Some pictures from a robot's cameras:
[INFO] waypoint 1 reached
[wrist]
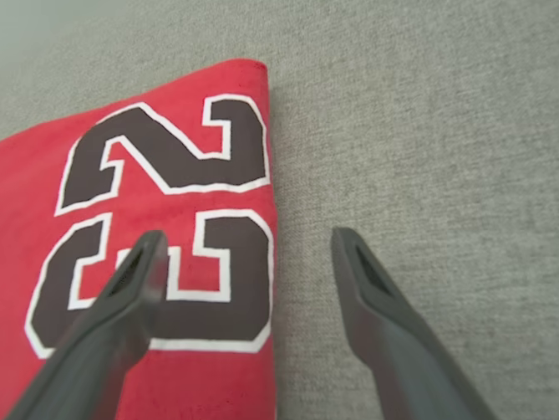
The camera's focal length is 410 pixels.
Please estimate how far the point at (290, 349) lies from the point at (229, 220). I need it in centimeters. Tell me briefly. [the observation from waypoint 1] Close to 4.4 centimetres.
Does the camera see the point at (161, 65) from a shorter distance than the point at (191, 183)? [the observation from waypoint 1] No
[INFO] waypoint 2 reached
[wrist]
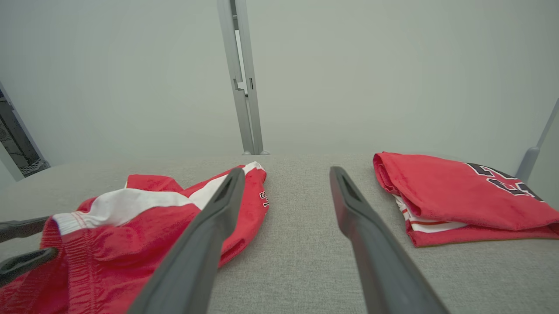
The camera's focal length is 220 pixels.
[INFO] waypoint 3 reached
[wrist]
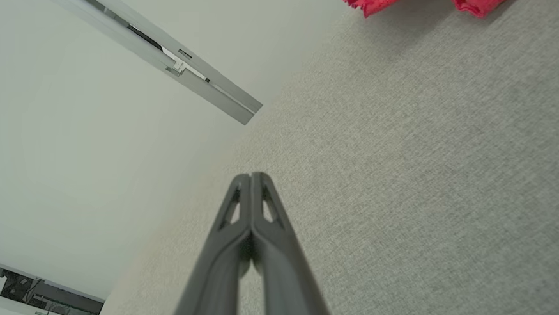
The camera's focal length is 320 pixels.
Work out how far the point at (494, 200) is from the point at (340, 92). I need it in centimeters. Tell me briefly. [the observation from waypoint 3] They're about 17.8 centimetres apart.
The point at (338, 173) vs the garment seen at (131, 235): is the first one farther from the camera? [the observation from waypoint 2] No
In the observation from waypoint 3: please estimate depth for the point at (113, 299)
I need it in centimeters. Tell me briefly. Around 60.8 centimetres.
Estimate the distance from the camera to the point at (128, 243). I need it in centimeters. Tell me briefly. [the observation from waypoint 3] Its depth is about 105.8 centimetres.
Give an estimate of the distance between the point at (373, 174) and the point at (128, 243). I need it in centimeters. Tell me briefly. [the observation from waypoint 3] Around 105.8 centimetres, point to point.
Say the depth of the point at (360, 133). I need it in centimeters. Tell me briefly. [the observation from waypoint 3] About 26.8 centimetres.
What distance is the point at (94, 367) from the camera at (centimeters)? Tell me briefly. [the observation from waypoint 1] Its depth is about 6.8 centimetres.
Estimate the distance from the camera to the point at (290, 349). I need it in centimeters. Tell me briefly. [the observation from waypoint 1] 12.8 centimetres, roughly.
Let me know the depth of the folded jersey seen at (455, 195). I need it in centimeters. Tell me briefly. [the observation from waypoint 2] Roughly 27.4 centimetres from the viewpoint.
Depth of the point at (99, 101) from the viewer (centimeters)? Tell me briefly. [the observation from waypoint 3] That's 75.3 centimetres.
